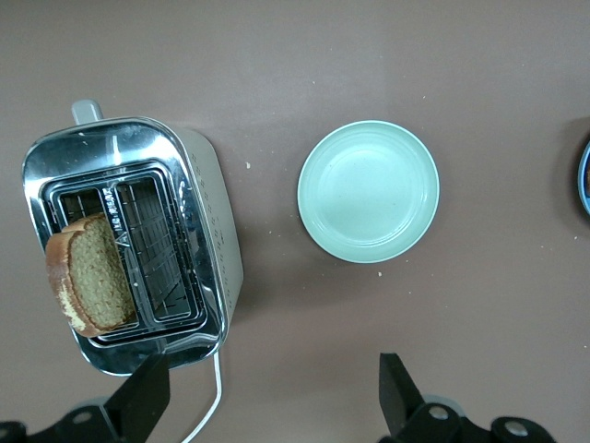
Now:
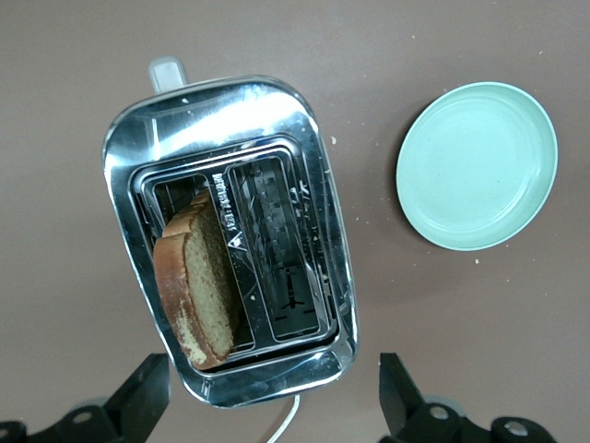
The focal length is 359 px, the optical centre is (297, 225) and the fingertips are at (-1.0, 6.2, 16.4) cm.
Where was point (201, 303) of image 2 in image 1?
[84, 283]
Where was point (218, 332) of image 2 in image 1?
[102, 309]
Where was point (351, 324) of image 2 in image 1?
[217, 311]
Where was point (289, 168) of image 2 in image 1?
[161, 185]
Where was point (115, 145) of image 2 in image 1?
[30, 164]
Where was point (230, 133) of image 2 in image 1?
[115, 158]
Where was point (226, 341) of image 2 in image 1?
[112, 318]
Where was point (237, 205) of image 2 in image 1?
[122, 212]
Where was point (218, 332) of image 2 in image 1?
[103, 309]
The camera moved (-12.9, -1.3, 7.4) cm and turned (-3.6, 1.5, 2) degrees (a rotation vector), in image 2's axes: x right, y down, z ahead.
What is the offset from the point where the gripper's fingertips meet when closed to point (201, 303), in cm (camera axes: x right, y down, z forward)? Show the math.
Match in image 1: (84, 283)
Lens distortion: small
With the camera's turn undone = (84, 283) rotated by (3.6, -1.5, -2) degrees = (75, 268)
Disparity in x = 75 - 201 = -126 px
Pixels from centre = 75 - 297 = -222 px
Depth = (focal length * move right - pixels from centre * move ahead) / disparity = (359 * (-12.9) - (-222) * 7.4) / (-126) = (-4631.1 - (-1642.8)) / (-126) = -2988.3 / (-126) = 23.7 cm
Right of the camera = (x - centre x) * depth / focal length = (201 - 297) * 23.7 / 359 = -6.3 cm
Down from the camera = (y - centre y) * depth / focal length = (303 - 225) * 23.7 / 359 = 5.1 cm
From the fingertips = (right, down, depth) - fingertips = (-6.3, 5.1, 23.7) - (-1.0, 6.2, 16.4) = (-5.3, -1.1, 7.3) cm
Between the fingers? no
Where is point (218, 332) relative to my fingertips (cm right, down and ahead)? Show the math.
Match in image 1: (102, 309)
Lens distortion: small
With the camera's turn undone = (102, 309) rotated by (3.6, -1.5, -2) degrees = (95, 293)
Disparity in x = 95 - 218 = -123 px
Pixels from centre = 95 - 297 = -202 px
Depth = (focal length * move right - pixels from centre * move ahead) / disparity = (359 * (-12.9) - (-202) * 7.4) / (-123) = (-4631.1 - (-1494.8)) / (-123) = -3136.3 / (-123) = 25.5 cm
Right of the camera = (x - centre x) * depth / focal length = (218 - 297) * 25.5 / 359 = -5.6 cm
Down from the camera = (y - centre y) * depth / focal length = (332 - 225) * 25.5 / 359 = 7.6 cm
From the fingertips = (right, down, depth) - fingertips = (-5.6, 7.6, 25.5) - (-1.0, 6.2, 16.4) = (-4.6, 1.4, 9.1) cm
Between the fingers? no
